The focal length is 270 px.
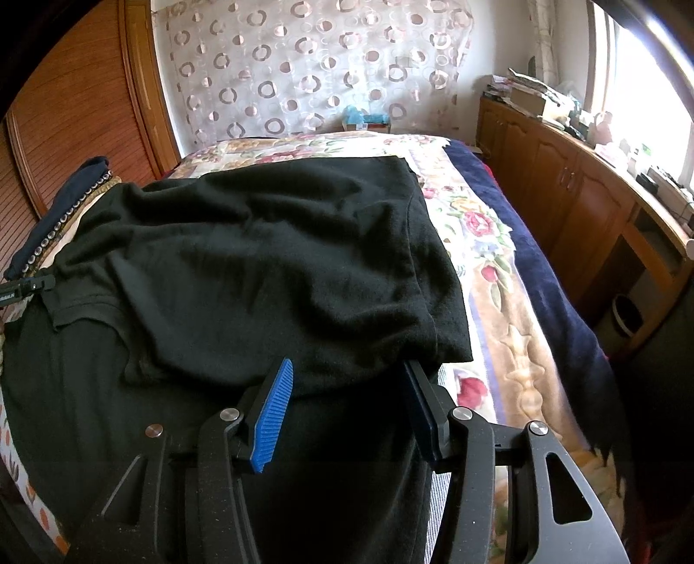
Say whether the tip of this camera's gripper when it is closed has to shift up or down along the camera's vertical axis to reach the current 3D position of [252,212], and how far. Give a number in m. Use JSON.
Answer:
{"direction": "up", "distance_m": 0.117}

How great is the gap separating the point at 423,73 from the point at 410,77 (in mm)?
101

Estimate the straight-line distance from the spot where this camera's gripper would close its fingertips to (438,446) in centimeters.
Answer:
6.5

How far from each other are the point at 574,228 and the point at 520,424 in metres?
1.045

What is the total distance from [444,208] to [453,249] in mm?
181

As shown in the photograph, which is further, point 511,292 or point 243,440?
point 511,292

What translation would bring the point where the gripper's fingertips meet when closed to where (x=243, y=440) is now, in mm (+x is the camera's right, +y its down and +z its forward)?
(-33, 7, -58)

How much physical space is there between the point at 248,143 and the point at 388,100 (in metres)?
1.044

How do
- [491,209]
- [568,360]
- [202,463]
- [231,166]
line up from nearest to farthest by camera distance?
[202,463]
[568,360]
[491,209]
[231,166]

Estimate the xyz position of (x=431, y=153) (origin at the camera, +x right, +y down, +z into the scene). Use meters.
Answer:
(0.361, -0.612, 1.005)

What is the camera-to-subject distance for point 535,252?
22.29 inches

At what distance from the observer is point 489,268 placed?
0.527m

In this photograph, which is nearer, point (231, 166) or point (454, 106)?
point (231, 166)

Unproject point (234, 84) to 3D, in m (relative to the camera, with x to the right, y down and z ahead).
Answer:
(-0.814, -1.546, 1.399)

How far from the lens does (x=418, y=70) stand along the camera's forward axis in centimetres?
131.2

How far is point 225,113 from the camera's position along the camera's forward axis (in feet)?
5.140

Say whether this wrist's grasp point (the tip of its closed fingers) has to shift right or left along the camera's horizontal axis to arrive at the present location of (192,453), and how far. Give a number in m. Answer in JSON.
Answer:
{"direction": "left", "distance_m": 0.048}

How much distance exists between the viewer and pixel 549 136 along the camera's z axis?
86.9 centimetres

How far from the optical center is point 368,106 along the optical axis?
1.579m

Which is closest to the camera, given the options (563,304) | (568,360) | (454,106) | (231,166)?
(568,360)

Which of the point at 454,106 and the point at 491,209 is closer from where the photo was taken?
the point at 491,209

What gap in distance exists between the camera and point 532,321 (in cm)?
42.8

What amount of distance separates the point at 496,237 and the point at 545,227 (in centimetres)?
80.0

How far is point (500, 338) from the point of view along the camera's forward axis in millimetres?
413

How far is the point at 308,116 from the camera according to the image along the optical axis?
1.648 meters

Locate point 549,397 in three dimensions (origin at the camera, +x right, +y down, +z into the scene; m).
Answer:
(0.328, 0.160, 0.327)

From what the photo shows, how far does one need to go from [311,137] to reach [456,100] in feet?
3.764
